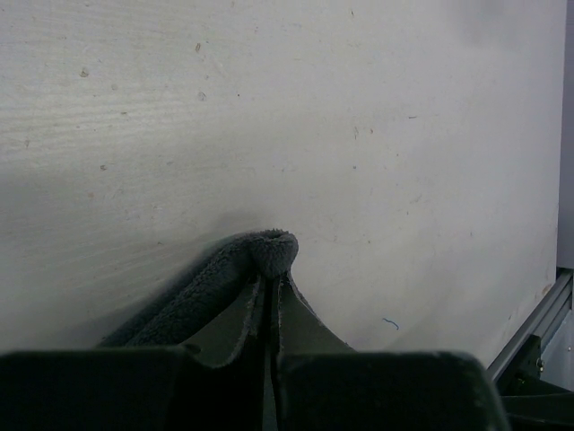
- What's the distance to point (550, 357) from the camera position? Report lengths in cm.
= 53.7
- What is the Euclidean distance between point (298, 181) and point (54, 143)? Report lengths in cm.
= 10.4
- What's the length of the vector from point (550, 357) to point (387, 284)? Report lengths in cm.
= 48.1
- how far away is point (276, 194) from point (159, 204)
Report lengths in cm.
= 5.7
